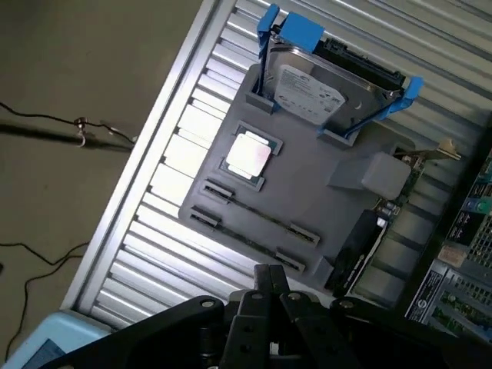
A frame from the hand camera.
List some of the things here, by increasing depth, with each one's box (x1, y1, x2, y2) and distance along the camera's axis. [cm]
- hard drive: [262, 24, 405, 136], 23.4 cm
- light blue device: [2, 311, 111, 369], 34.2 cm
- gray plastic tray: [179, 65, 414, 290], 35.7 cm
- black cable: [1, 241, 88, 362], 126.2 cm

